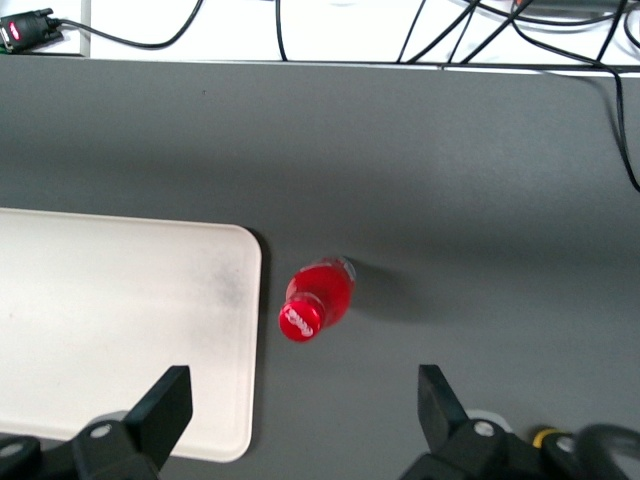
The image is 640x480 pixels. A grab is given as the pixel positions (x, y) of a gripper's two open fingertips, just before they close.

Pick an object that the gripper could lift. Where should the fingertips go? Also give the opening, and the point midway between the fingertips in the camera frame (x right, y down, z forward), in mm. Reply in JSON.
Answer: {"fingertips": [[281, 282], [346, 324]], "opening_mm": 53, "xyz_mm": [-8, 44, 267]}

